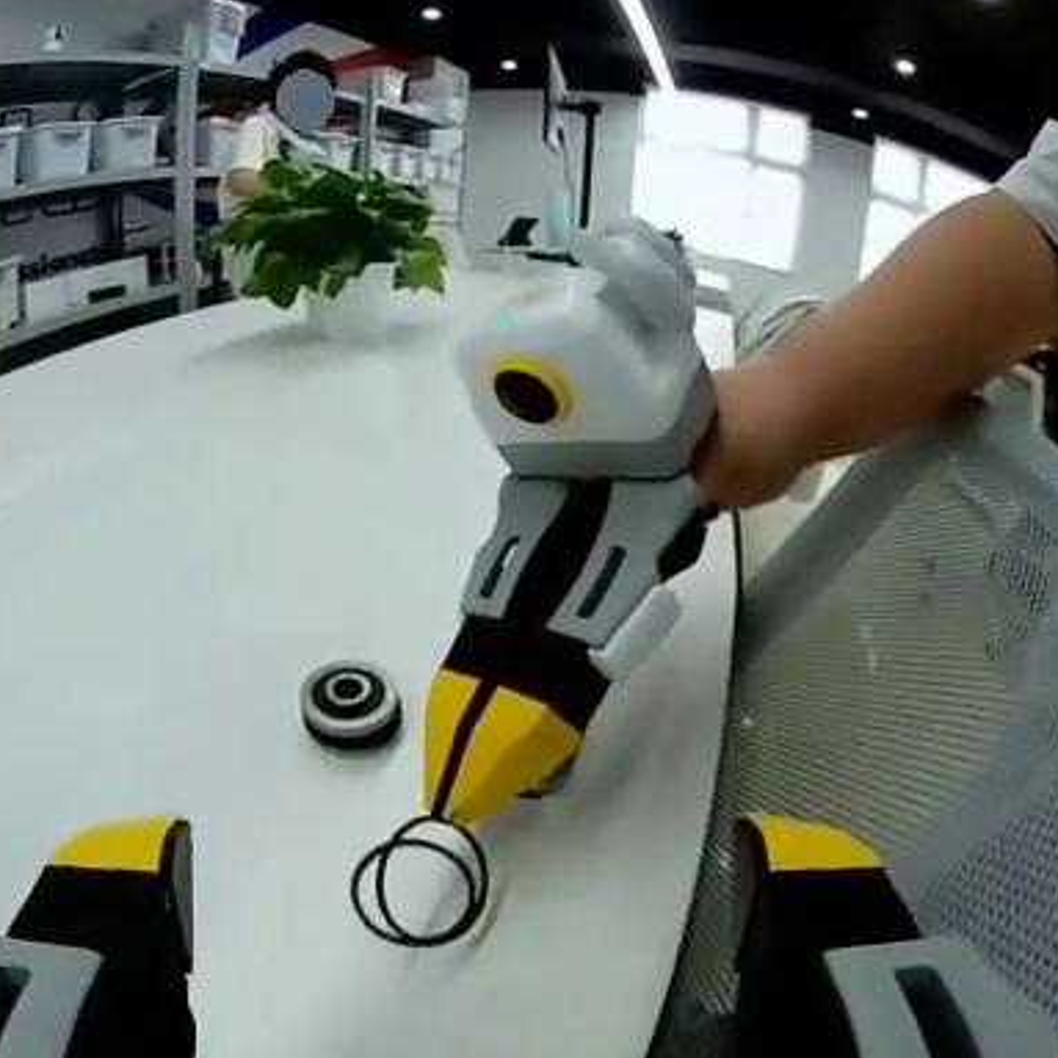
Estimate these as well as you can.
Work out how far the potted plant at pixel x=341, y=238 is from the small round metal wheel at pixel x=352, y=714. Answer: 0.743m
Can you tell me which is farther away, the potted plant or the small round metal wheel at pixel x=352, y=714? Answer: The potted plant
Is the small round metal wheel at pixel x=352, y=714 more than 0.02m in width? Return a boolean. Answer: True
